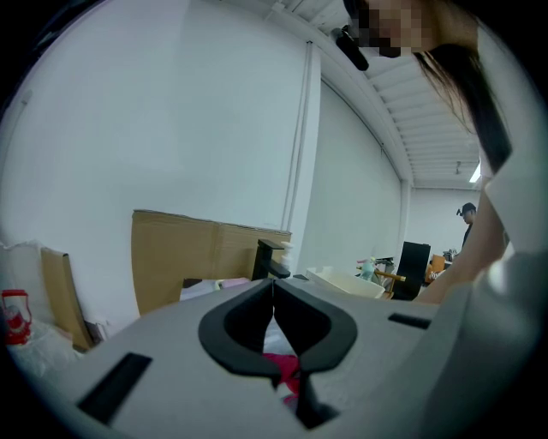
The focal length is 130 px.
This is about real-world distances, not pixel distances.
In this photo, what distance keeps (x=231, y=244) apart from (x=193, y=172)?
293 millimetres

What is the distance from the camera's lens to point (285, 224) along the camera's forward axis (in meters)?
0.595

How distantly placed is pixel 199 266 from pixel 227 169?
36.9 centimetres

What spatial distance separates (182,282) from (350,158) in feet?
5.421

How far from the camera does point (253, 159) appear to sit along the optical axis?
19.84 inches

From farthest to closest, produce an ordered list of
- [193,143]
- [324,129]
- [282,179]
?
[324,129]
[282,179]
[193,143]

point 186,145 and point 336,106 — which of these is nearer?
point 186,145

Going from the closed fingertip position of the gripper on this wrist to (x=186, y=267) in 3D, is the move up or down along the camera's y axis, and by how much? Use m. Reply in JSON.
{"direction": "down", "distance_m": 0.124}

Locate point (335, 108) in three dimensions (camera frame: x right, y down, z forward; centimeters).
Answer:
(64.9, -114.9, 104.6)

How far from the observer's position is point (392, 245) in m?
2.494

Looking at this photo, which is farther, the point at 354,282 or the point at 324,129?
the point at 324,129

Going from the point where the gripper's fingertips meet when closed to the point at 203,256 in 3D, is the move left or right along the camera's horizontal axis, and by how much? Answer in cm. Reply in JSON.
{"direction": "left", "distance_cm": 25.5}

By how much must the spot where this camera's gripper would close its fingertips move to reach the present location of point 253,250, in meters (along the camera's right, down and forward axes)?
(-0.090, 0.080, 0.385)

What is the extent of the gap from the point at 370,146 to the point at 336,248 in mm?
1584

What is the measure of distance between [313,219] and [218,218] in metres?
0.719

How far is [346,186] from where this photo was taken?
1.166m

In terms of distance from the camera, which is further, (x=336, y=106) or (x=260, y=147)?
(x=336, y=106)

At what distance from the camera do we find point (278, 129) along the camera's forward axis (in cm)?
55.3

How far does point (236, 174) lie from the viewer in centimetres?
47.7

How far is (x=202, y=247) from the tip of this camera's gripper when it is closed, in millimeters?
395

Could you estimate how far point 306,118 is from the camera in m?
0.603

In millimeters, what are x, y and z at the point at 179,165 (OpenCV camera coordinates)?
(-326, -177, 370)

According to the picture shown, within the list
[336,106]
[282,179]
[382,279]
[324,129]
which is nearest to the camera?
[282,179]

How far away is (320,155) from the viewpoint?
953mm

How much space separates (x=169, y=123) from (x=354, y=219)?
5.353 ft

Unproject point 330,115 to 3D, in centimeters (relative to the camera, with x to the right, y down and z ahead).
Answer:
(56.1, -100.0, 101.1)

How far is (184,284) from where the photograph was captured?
333 mm
